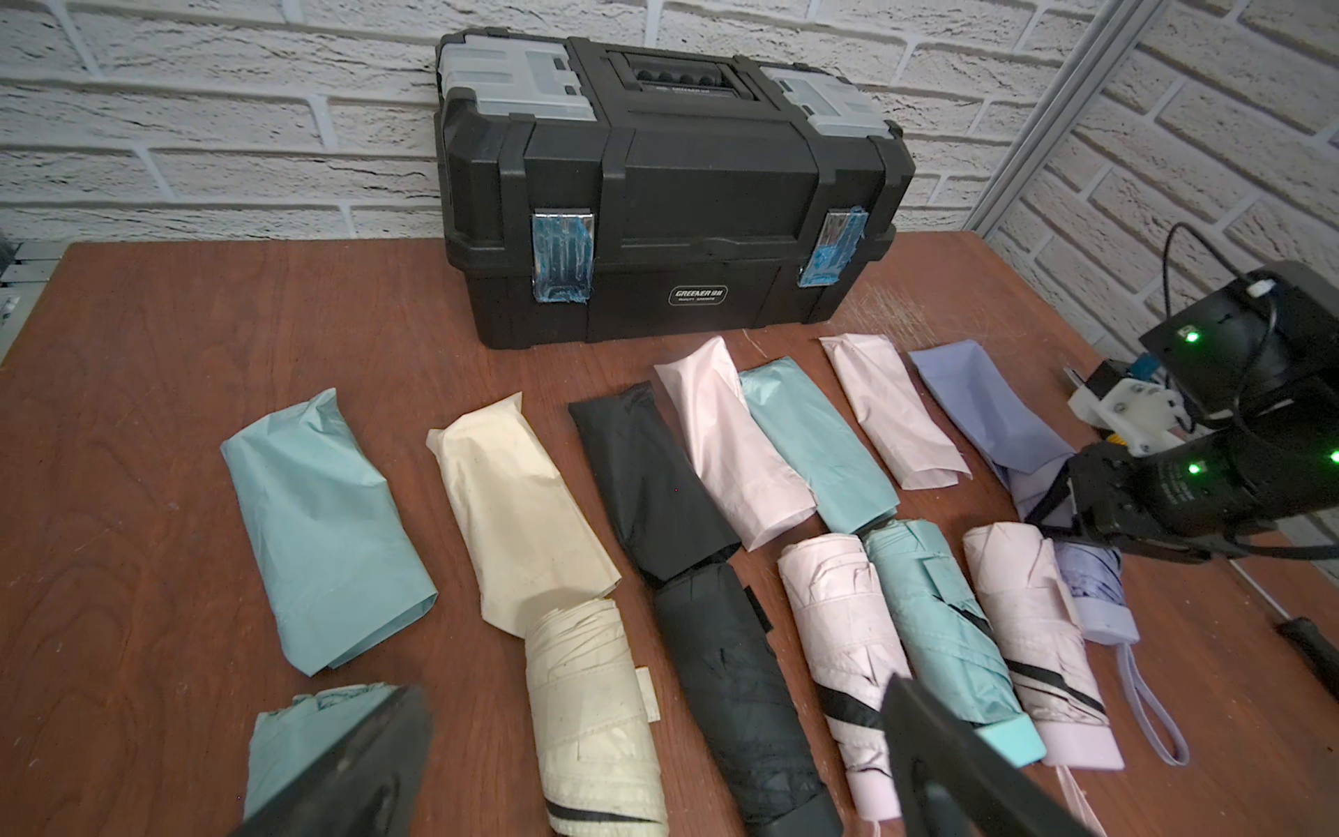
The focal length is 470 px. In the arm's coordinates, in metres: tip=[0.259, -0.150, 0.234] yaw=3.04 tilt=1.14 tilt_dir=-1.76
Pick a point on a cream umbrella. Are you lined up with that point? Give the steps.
Cream umbrella: at (595, 716)
Where the gripper would land if it went straight down: (591, 770)
Offset right in the image ~ 0.001 m
Offset up in the image ~ 0.022 m
Image right, in the arm's axes = (cos(yaw), sin(yaw)) = (cos(3.04), sin(3.04)) = (-0.995, 0.101)
Image up, in the arm's axes = (-sin(yaw), cos(yaw)) = (-0.101, -0.995)
Move = offset right * image right + offset up * image up = 0.001 * (-0.995, 0.101) + 0.022 * (-0.101, -0.995) = (-0.003, -0.022) m
New position = tip + move = (0.259, -0.150) + (-0.003, -0.022) = (0.256, -0.172) m
Length of the move = sqrt((-0.003)**2 + (-0.022)**2) = 0.022 m
Lined up (within 0.02 m)? 0.022 >= 0.02, so no
